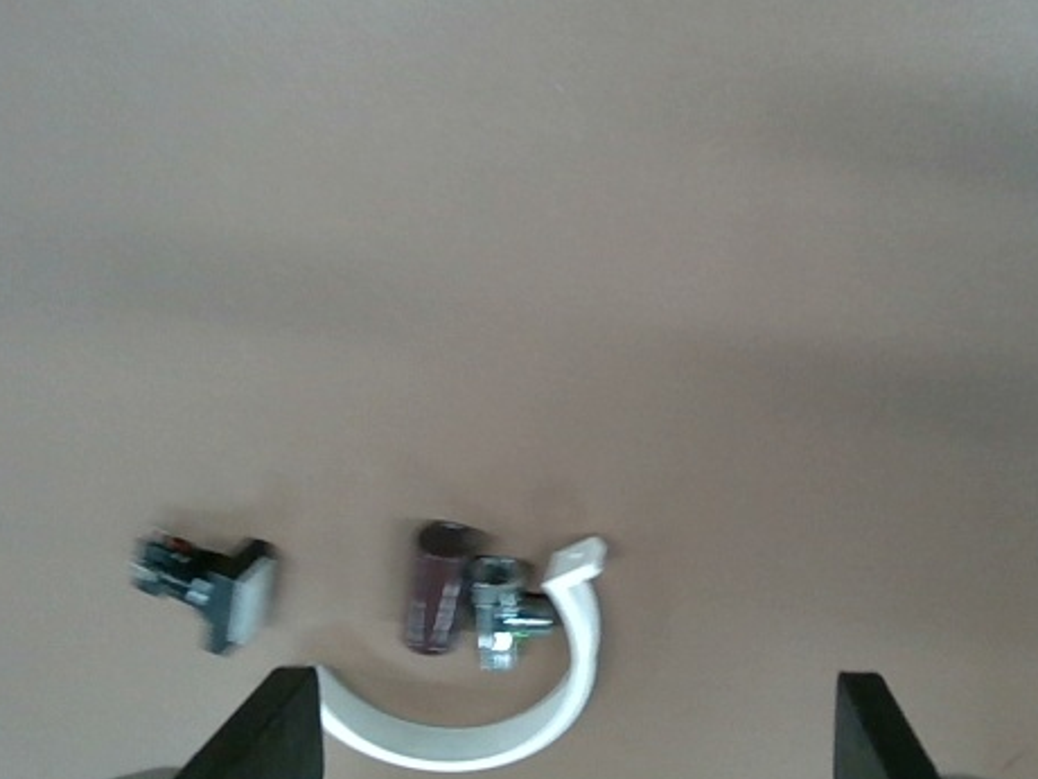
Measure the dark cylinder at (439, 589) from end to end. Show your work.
Physical span ≈ 6.5 cm
Endpoints: (427, 653), (453, 522)
Span in pixels = sqrt((453 - 427)^2 + (653 - 522)^2) = 134 px
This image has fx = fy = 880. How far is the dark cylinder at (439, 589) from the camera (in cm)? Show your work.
Depth = focal length * physical span / span in pixels = 880 * 6.5 / 134 = 42.7 cm
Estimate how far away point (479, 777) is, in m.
0.493
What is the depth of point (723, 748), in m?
0.479
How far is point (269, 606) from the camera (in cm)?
45.0
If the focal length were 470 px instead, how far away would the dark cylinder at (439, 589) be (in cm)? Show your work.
Depth = focal length * physical span / span in pixels = 470 * 6.5 / 134 = 22.8 cm
